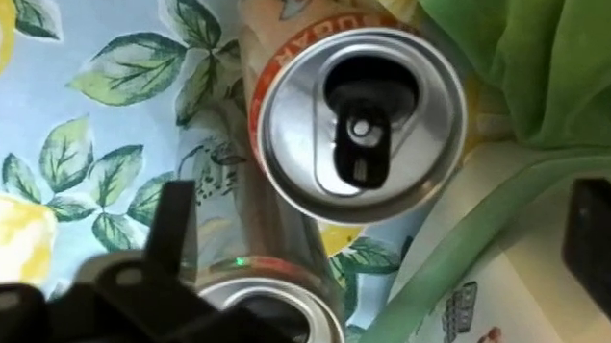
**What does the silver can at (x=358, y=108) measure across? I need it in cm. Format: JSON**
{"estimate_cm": 5.3}

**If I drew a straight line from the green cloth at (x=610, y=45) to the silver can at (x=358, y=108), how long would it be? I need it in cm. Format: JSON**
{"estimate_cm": 16.3}

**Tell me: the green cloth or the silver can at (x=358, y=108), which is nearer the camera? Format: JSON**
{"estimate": "silver can"}

